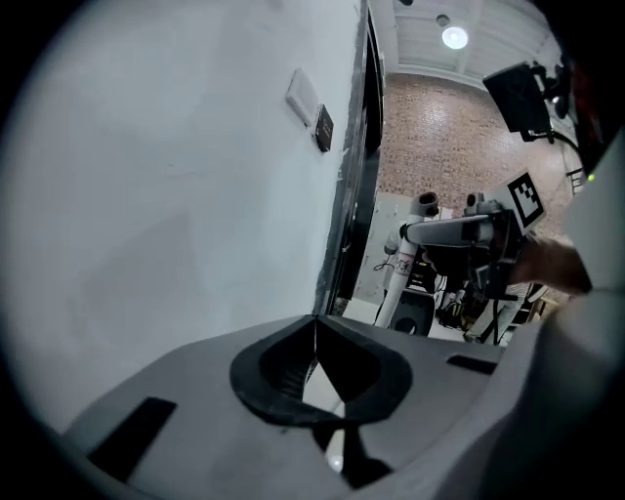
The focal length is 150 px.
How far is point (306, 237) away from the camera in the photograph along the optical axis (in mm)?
369

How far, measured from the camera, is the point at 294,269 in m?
0.347

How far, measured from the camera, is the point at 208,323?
15.4cm

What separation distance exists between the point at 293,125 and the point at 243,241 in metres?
0.225

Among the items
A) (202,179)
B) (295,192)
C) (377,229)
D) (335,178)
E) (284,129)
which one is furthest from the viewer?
(377,229)

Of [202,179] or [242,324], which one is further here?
[242,324]

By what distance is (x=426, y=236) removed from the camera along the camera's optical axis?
156 mm

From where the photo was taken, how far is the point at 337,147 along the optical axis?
423 millimetres

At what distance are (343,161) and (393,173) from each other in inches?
107.58

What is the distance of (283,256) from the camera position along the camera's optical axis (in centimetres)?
29.3

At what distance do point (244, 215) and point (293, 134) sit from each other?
17.9 cm

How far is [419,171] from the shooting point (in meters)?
2.261

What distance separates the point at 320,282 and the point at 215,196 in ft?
1.480

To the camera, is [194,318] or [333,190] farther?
[333,190]

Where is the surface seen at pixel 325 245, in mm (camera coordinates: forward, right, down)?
(510, 42, -10)

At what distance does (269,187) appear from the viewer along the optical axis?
0.214m

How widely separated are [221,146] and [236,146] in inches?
0.87

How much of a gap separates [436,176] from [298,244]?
3.237 m

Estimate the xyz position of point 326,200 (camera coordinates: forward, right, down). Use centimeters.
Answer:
(43.7, 4.0, -14.7)

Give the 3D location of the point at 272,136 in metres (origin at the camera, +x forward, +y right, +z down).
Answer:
(0.188, -0.062, -0.171)

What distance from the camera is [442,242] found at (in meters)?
0.141

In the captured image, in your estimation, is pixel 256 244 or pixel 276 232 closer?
pixel 256 244

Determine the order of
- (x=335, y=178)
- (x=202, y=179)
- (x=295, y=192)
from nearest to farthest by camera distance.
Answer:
(x=202, y=179) < (x=295, y=192) < (x=335, y=178)
